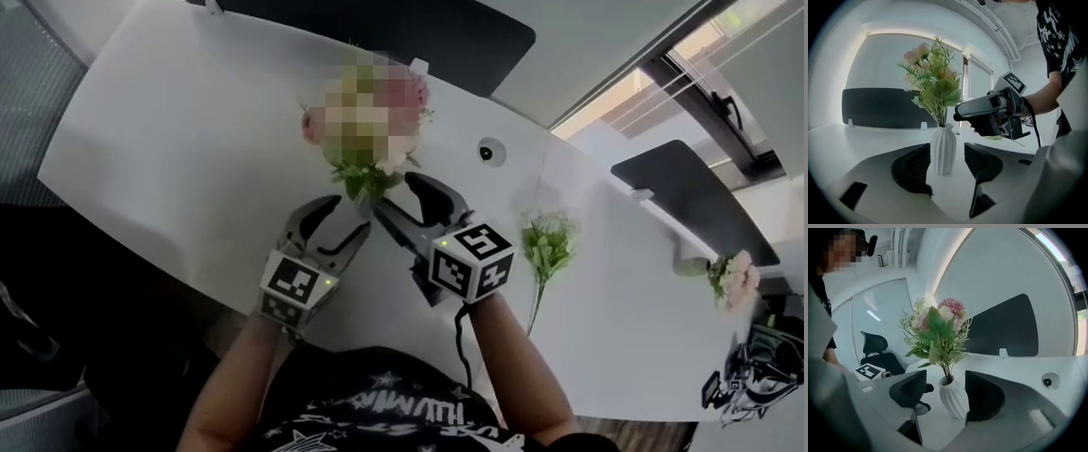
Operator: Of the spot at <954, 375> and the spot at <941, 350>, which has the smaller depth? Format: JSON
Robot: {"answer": "spot at <941, 350>"}
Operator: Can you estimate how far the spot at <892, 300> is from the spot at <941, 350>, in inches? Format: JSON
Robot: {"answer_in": 51.2}
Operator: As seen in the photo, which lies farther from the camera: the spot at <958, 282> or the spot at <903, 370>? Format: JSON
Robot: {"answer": "spot at <903, 370>"}
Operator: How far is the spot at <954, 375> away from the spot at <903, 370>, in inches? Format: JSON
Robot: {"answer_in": 24.3}
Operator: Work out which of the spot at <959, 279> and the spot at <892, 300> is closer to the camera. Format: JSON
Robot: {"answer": "spot at <959, 279>"}
